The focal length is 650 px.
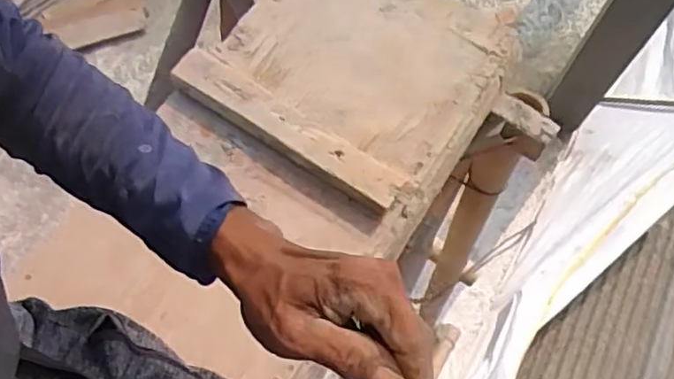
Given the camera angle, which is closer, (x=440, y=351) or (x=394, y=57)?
(x=394, y=57)

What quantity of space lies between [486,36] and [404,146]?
20.0 centimetres

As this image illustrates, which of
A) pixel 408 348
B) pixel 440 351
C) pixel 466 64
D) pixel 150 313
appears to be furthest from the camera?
pixel 440 351

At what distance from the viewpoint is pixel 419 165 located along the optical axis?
767 mm

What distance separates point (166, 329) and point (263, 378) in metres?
0.115

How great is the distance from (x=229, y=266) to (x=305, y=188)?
1.218 feet

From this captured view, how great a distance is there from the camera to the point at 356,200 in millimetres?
722

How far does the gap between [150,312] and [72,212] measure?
140mm

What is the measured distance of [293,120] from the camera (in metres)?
0.747

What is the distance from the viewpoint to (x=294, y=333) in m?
0.331

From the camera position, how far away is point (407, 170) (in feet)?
2.483

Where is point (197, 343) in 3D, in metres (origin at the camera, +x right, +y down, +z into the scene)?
(-0.143, 0.158, 0.671)

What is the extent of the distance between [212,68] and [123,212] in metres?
0.387

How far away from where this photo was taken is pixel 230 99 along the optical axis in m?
0.755

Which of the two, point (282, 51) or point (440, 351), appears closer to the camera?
point (282, 51)

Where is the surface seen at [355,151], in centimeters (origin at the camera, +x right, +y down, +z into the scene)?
(2.0, -4.2, 73.1)

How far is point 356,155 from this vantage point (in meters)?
0.728

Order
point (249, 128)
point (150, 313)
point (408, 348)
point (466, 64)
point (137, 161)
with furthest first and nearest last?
point (466, 64) → point (249, 128) → point (150, 313) → point (137, 161) → point (408, 348)

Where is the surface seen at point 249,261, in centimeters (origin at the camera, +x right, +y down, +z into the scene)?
(-5.0, 4.1, 37.3)

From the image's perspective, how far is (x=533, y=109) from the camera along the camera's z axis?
884 mm

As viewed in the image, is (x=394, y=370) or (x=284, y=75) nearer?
(x=394, y=370)

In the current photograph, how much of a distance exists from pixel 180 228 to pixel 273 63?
0.464 metres

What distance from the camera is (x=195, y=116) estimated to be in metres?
0.793
